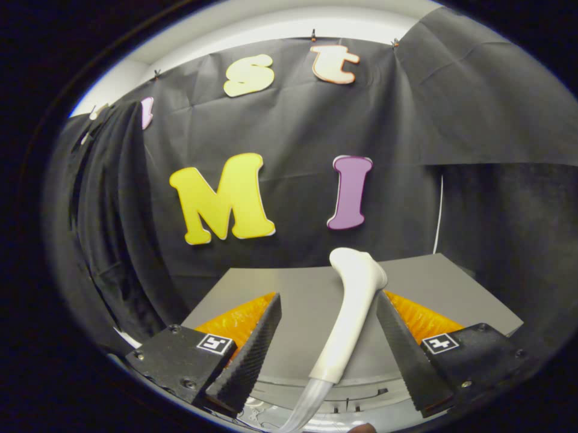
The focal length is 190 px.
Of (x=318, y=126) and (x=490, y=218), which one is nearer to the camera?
(x=490, y=218)

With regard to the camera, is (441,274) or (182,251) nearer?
(441,274)

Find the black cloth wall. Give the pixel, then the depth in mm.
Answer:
[303,120], 588 mm

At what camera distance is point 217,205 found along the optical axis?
62.0 cm

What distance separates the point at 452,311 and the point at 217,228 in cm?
68.0

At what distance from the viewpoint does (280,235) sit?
2.213 ft

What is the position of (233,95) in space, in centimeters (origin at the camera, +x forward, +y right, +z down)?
(55.9, -24.0, -50.6)

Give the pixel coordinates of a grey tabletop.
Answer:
[291, 288]

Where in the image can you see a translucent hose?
(309, 399)

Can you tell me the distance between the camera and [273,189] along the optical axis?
63.5 cm

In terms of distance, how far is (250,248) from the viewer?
668mm

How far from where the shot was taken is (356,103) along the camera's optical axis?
558 mm

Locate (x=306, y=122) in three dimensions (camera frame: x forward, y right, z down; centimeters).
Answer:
(59.1, 4.3, -36.6)

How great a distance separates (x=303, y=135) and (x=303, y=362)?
2.218ft

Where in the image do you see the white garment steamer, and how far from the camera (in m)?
(350, 307), 0.201 m

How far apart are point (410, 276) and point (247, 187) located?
536 millimetres

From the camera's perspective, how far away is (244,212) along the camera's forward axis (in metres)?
0.628

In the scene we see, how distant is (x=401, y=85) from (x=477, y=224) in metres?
0.649

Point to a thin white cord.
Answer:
[440,210]

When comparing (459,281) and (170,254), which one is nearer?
(459,281)

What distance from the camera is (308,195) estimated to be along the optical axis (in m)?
0.661

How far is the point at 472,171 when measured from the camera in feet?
1.160
